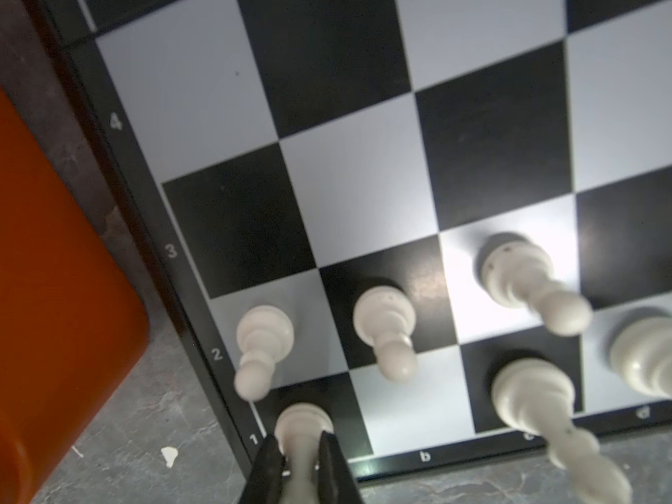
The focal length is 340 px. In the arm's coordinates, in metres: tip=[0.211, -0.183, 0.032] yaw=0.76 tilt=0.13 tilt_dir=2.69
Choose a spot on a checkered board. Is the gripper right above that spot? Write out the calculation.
Checkered board: pixel (346, 112)
Going straight down, the gripper lands at: (298, 452)
Offset right in the image ≈ 0.010 m
Offset up in the image ≈ 0.083 m
Image right, in the arm's axes = (cos(yaw), sin(yaw)) = (cos(0.76), sin(0.76)) = (0.725, 0.689)
Image up, in the arm's axes = (-sin(yaw), cos(yaw)) = (-0.689, 0.725)
Move = offset right × image right + offset up × image up = 0.010 × (0.725, 0.689) + 0.083 × (-0.689, 0.725) = (-0.050, 0.067) m
New position = tip + move = (0.211, -0.183) + (-0.050, 0.067) = (0.161, -0.116) m
Length of the move = √((-0.050)² + 0.067²) = 0.084 m
Lined up (within 0.02 m)? 0.084 ≥ 0.02, so no
